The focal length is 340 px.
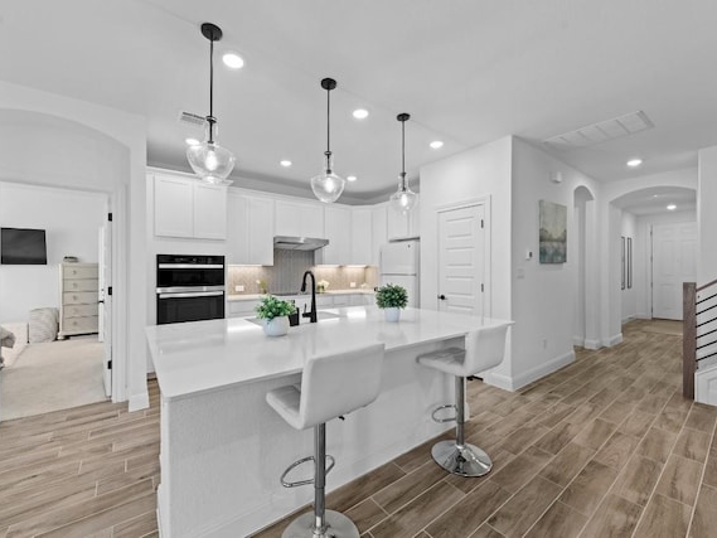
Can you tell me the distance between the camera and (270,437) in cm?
174

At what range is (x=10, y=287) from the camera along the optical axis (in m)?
5.74

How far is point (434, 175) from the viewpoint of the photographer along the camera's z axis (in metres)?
4.52

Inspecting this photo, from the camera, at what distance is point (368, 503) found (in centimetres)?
190

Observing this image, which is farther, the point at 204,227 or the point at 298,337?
the point at 204,227

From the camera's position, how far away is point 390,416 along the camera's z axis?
232 cm

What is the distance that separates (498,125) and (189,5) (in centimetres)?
281

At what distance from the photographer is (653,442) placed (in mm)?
2653

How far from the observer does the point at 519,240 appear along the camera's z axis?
12.4 ft

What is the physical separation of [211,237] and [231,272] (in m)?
0.86

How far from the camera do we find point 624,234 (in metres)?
7.89

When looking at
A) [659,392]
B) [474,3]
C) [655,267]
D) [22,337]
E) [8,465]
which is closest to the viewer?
[474,3]

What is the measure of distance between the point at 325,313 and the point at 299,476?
4.59ft

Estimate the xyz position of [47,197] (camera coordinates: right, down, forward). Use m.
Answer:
(-5.91, -1.36, 6.08)

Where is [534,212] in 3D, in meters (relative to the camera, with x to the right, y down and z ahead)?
(2.05, -0.66, 4.02)

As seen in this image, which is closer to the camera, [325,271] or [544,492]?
[544,492]

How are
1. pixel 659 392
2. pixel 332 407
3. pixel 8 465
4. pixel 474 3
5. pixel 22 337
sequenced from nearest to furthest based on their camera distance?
pixel 332 407 < pixel 474 3 < pixel 8 465 < pixel 659 392 < pixel 22 337

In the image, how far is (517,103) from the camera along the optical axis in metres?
2.95

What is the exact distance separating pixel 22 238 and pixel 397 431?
744 centimetres

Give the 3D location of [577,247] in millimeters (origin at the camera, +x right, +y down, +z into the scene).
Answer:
(3502, -343, 5556)

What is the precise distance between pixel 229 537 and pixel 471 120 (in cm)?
364

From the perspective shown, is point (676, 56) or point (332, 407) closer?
point (332, 407)

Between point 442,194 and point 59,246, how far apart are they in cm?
707
